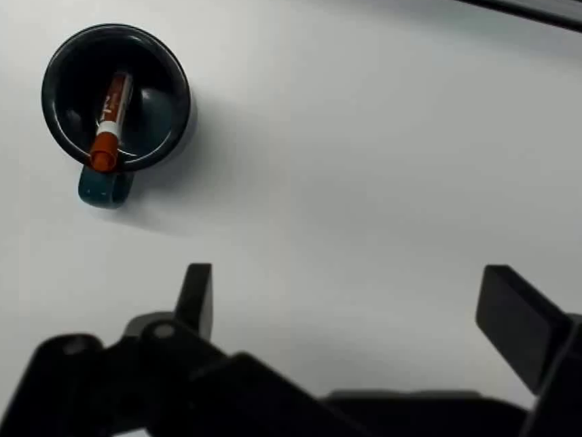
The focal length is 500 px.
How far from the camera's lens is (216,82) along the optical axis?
435 millimetres

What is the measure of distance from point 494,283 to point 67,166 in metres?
0.38

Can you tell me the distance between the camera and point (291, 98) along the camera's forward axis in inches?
17.42

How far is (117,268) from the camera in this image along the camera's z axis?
0.44m

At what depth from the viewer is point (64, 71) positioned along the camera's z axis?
0.34m

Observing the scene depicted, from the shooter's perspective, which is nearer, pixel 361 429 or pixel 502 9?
pixel 361 429

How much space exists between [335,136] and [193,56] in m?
0.14

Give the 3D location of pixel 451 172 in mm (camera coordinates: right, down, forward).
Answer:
(143, -41, 461)

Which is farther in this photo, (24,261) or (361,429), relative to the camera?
(24,261)

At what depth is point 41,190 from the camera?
429mm

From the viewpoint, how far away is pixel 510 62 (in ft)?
1.50

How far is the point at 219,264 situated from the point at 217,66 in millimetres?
175

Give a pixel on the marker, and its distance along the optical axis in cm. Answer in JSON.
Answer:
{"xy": [110, 126], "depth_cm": 34.6}

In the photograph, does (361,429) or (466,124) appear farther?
(466,124)

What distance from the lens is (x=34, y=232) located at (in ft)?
1.42

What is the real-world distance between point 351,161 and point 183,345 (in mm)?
361

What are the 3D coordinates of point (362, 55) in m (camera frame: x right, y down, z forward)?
(0.062, -0.143, 0.445)

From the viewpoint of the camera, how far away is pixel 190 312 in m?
0.12
